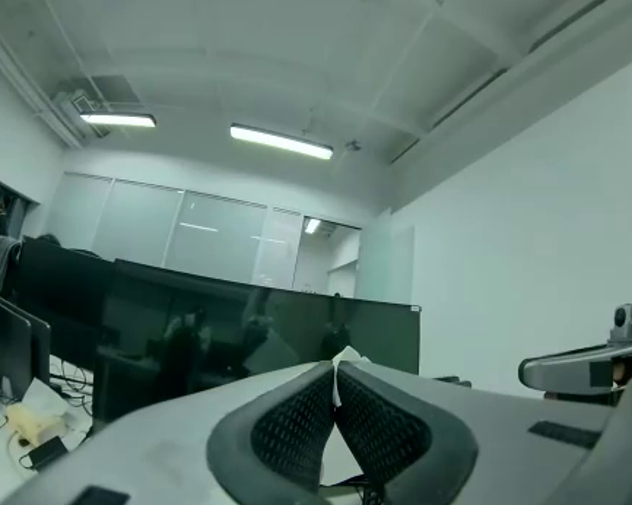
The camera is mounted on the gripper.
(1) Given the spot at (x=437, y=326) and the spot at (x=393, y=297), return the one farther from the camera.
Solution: spot at (x=393, y=297)
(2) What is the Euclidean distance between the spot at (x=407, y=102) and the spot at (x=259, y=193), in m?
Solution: 2.25
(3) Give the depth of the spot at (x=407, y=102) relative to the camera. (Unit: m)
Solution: 2.27
